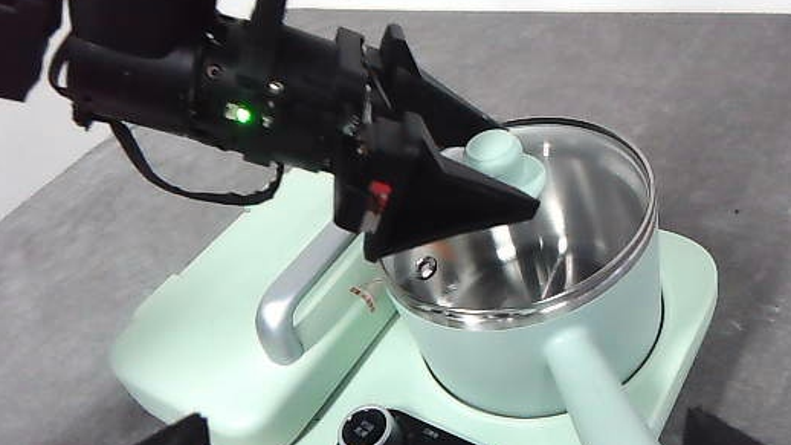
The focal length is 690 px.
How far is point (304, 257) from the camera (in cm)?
42.7
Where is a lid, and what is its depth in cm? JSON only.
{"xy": [605, 193], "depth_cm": 39.6}
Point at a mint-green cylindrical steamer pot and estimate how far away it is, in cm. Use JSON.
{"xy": [533, 315], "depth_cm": 32.9}
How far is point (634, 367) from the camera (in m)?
0.383
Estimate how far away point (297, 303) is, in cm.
41.0
